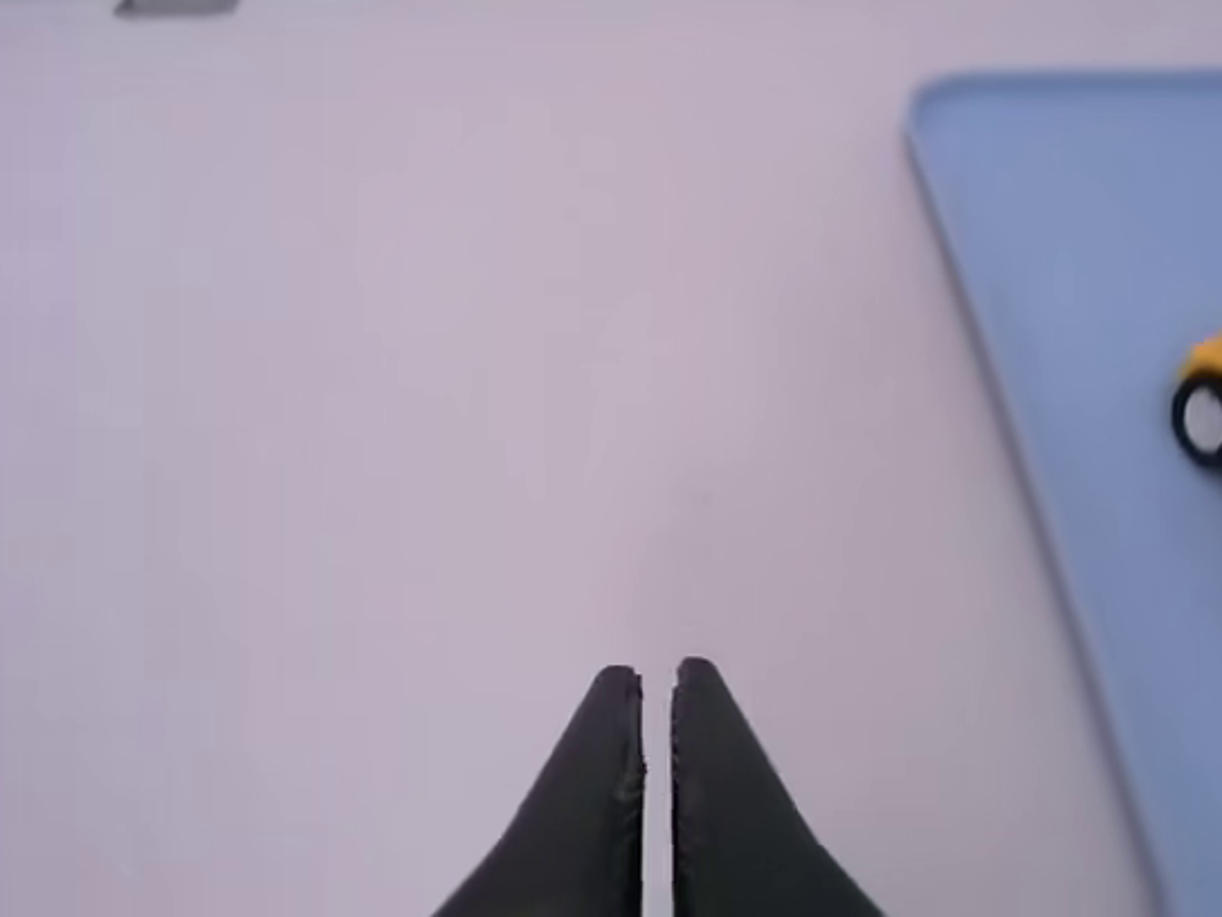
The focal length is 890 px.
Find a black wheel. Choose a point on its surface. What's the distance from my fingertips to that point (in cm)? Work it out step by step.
Where the fingertips would meet: at (660, 711), depth ≈ 9.5 cm
Black wheel: at (1207, 405), depth ≈ 25.0 cm
Forward = object depth − fingertip depth = 25.0 − 9.5 = 15.5 cm
Right of the fingertips ≈ 15.8 cm
Down from the fingertips ≈ -3.0 cm
Straight-line distance = √(forward² + right² + down²) = √(15.5² + 15.8² + (-3.0)²) = 22.3 cm
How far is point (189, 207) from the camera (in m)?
0.347
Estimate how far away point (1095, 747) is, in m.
0.206
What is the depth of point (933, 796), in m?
0.199
